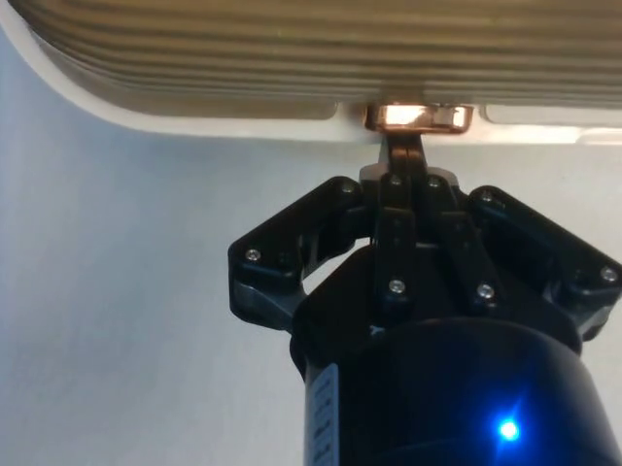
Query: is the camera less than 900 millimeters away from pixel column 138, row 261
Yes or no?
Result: Yes.
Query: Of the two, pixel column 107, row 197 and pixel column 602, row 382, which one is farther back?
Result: Pixel column 602, row 382.
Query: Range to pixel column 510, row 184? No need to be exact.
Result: 425 millimeters.
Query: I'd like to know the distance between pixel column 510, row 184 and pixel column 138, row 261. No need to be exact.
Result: 278 millimeters.
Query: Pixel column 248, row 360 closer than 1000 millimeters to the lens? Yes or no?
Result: Yes.
